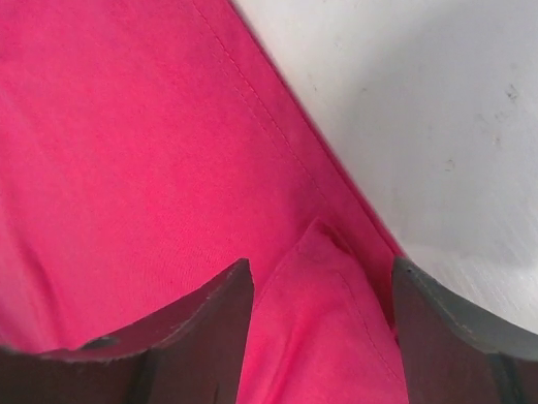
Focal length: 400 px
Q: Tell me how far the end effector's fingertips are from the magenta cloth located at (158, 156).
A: 10.8 cm
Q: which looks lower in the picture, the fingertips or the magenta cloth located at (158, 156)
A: the fingertips
